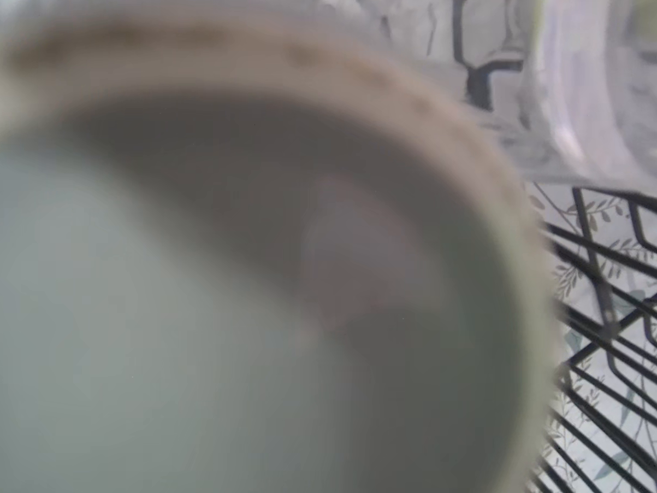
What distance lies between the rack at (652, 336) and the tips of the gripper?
280 mm

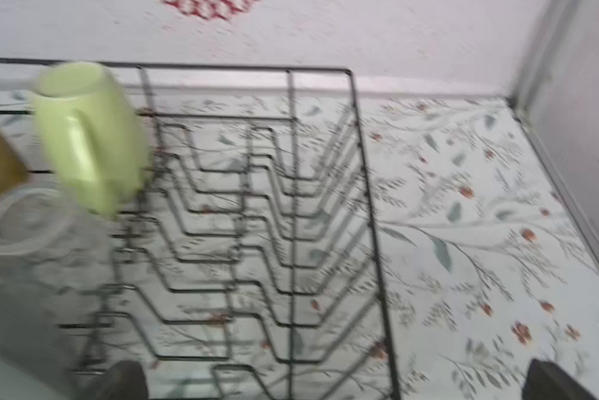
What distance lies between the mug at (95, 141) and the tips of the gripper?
317 mm

